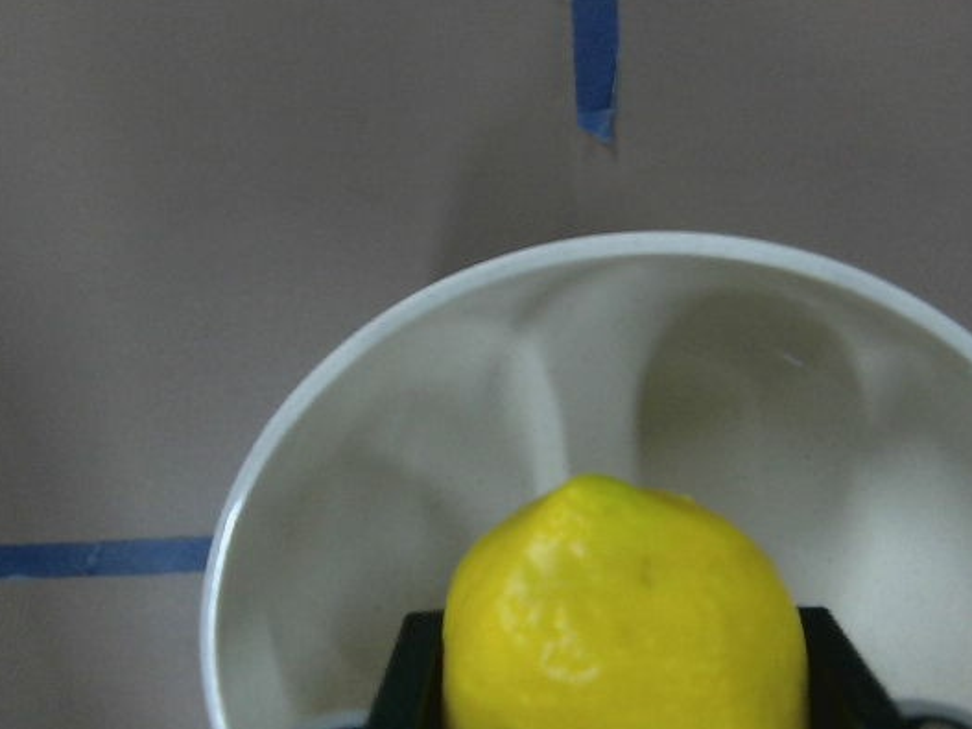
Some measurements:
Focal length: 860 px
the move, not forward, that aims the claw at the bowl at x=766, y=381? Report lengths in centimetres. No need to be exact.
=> Right by 4 cm / up by 4 cm.
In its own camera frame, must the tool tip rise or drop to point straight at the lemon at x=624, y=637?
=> Up.
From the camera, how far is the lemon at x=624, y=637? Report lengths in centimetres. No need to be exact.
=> 13 cm.
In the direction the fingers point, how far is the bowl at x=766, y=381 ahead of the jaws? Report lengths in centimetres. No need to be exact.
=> 5 cm.
